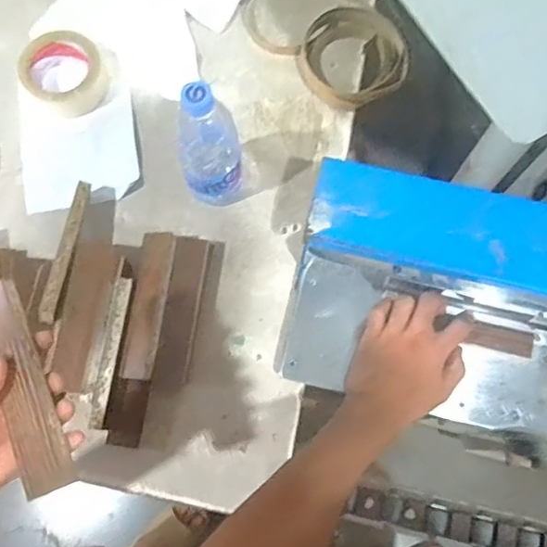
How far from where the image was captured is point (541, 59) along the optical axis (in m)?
0.380

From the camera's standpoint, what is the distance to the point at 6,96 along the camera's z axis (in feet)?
2.455

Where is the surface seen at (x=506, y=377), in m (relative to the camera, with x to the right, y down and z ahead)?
(0.263, 0.118, 0.631)

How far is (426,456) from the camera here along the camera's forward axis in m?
1.504

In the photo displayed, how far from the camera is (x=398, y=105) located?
1552mm

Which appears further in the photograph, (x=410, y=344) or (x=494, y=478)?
(x=494, y=478)

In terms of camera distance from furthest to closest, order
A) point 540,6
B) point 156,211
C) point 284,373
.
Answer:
1. point 156,211
2. point 284,373
3. point 540,6

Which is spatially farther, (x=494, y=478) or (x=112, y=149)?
(x=494, y=478)

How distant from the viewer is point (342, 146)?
73.6 cm

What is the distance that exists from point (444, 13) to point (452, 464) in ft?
4.412

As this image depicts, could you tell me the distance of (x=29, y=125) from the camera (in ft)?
2.442

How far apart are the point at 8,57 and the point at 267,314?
48.6cm

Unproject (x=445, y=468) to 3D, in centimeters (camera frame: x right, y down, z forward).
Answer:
(46.6, 52.9, 150.5)

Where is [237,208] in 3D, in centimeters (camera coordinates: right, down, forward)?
(-4.6, -8.3, 72.5)

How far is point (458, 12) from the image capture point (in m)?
0.414

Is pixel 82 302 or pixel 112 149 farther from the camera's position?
pixel 112 149

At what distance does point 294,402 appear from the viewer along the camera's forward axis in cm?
65.1

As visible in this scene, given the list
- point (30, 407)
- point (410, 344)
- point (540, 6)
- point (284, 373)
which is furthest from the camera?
point (284, 373)

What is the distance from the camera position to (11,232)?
2.319 ft

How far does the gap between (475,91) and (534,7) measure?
8.6cm

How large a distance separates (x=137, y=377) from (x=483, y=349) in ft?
1.287

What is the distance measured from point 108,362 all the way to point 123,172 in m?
0.257

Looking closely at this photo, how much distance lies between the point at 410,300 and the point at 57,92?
0.532 meters
